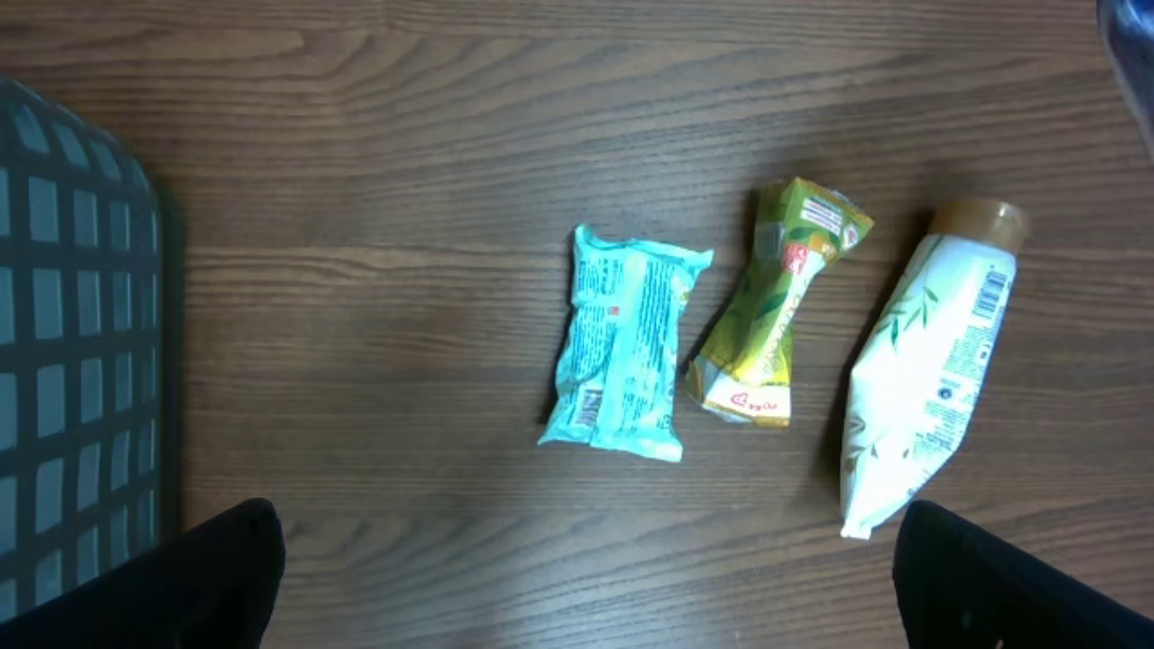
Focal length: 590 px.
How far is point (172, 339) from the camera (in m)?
0.321
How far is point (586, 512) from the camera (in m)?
0.360
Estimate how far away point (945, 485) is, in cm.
37.5
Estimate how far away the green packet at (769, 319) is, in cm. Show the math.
Actual size ≈ 12.9 cm
Opposite edges: (727, 419), (824, 190)
Size in pixels = √((824 - 727)² + (419 - 190)²) = 249 px
Depth = focal length · actual size / size in pixels = 590 · 12.9 / 249 = 30.6 cm
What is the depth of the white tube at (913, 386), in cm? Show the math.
Actual size ≈ 20.2 cm
Opposite edges: (863, 538), (976, 200)
Size in pixels = √((976 - 863)² + (538 - 200)²) = 356 px
Depth = focal length · actual size / size in pixels = 590 · 20.2 / 356 = 33.5 cm
